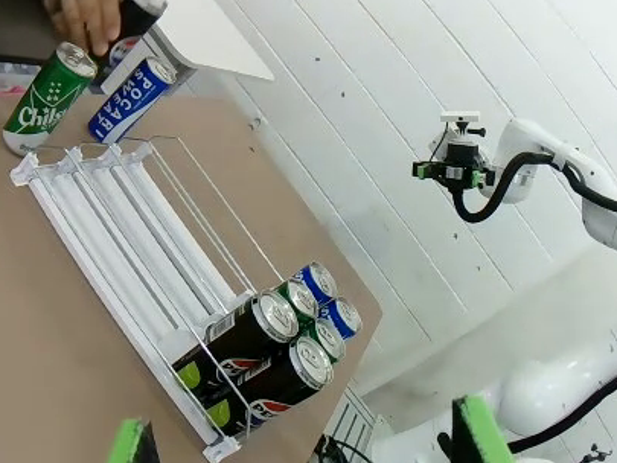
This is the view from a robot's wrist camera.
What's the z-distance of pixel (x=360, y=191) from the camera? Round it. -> About 208 centimeters from the camera.
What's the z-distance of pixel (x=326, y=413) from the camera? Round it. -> About 77 centimeters from the camera.
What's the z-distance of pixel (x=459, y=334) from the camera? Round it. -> About 204 centimeters from the camera.
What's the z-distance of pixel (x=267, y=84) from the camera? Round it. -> About 211 centimeters from the camera.
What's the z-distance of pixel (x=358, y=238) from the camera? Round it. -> About 211 centimeters from the camera.
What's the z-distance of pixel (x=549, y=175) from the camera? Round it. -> About 184 centimeters from the camera.
